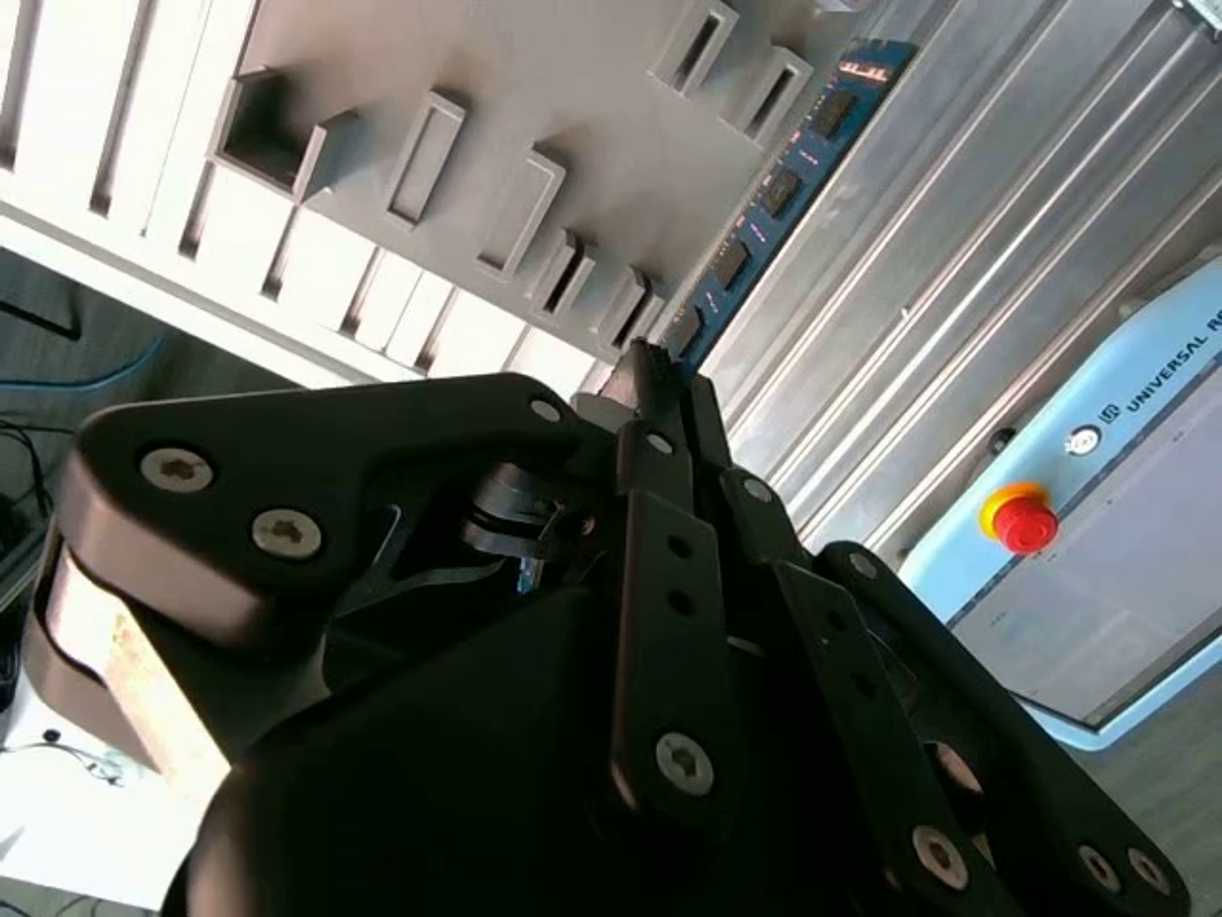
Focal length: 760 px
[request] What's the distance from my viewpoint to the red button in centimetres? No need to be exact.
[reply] 38 centimetres
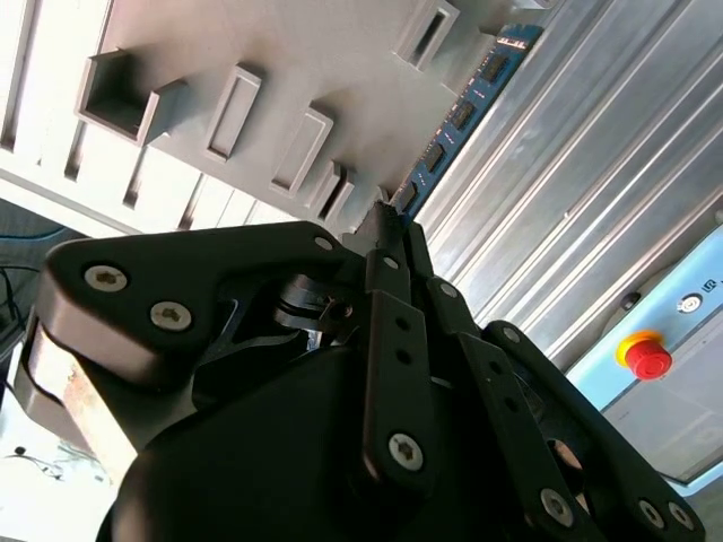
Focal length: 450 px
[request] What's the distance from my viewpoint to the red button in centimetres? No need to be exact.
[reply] 32 centimetres
